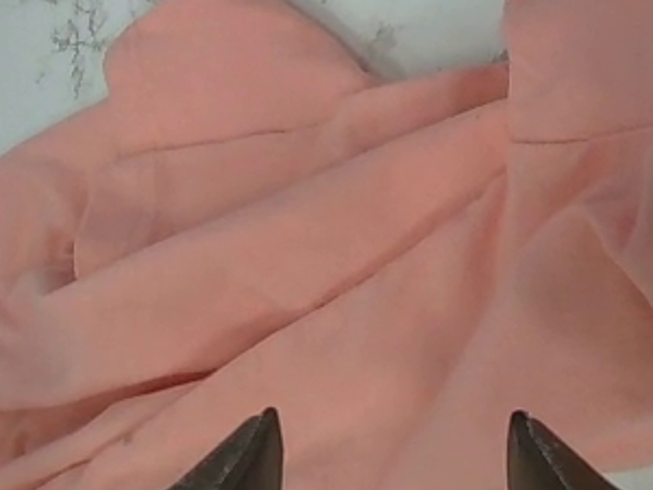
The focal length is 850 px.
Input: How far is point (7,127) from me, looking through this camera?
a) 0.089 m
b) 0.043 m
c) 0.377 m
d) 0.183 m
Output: c)
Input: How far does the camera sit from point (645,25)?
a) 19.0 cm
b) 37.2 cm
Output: a)
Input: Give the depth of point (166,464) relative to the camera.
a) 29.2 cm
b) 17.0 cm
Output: a)
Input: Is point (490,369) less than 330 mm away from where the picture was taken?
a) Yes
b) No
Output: a)
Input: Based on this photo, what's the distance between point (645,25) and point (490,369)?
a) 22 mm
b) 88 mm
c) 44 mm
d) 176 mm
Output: b)
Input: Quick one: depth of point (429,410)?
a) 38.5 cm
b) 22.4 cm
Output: b)
